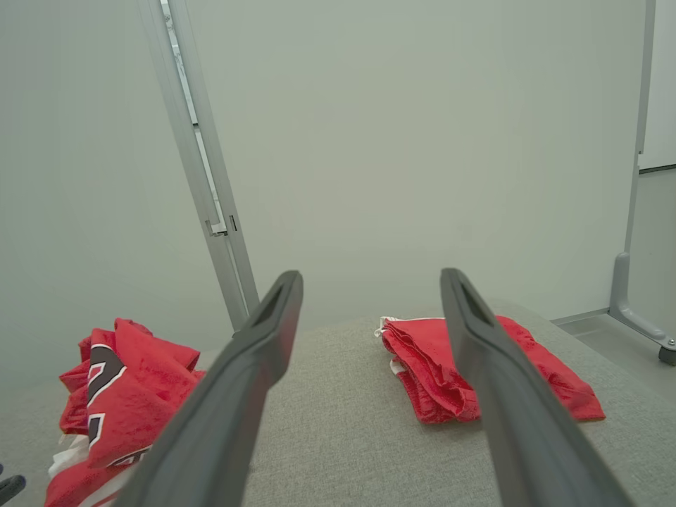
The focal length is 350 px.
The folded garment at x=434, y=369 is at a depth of 29 centimeters.
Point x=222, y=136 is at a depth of 62 centimeters.
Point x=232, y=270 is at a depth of 65 centimeters.
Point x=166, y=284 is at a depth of 65 centimeters.
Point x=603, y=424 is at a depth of 28 centimeters.
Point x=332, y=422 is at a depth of 32 centimeters.
